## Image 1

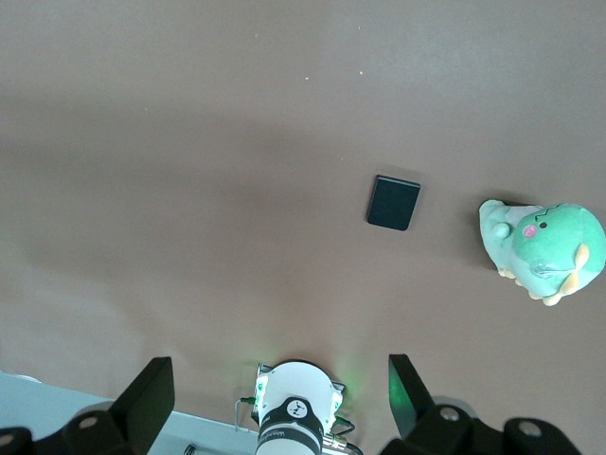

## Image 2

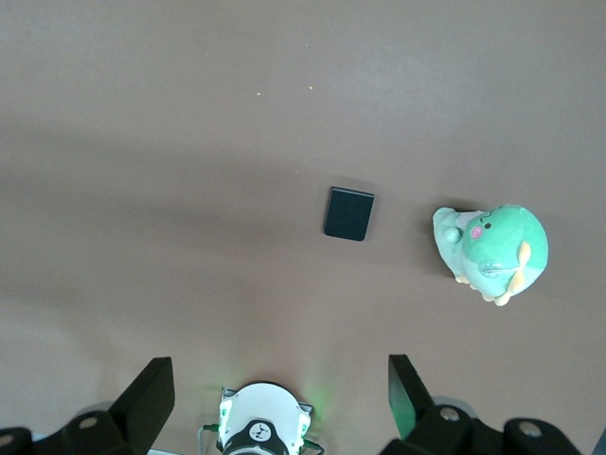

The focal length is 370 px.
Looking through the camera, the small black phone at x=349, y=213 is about 0.63 m away.
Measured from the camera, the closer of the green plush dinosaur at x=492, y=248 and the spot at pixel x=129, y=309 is the green plush dinosaur at x=492, y=248.
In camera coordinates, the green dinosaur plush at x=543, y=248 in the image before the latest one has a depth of 0.45 m.
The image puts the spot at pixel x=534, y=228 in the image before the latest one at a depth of 0.47 m.
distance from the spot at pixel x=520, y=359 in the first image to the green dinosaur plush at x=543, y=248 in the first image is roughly 0.36 m
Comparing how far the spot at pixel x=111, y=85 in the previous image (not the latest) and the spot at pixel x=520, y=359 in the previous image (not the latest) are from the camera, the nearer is the spot at pixel x=111, y=85 in the previous image (not the latest).
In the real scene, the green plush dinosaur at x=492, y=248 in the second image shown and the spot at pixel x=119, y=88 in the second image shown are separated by 0.61 m, point to point.
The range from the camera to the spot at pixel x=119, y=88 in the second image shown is 0.59 m.
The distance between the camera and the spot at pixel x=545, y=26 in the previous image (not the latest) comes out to 0.51 m.
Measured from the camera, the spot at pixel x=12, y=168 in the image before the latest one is 0.69 m away.
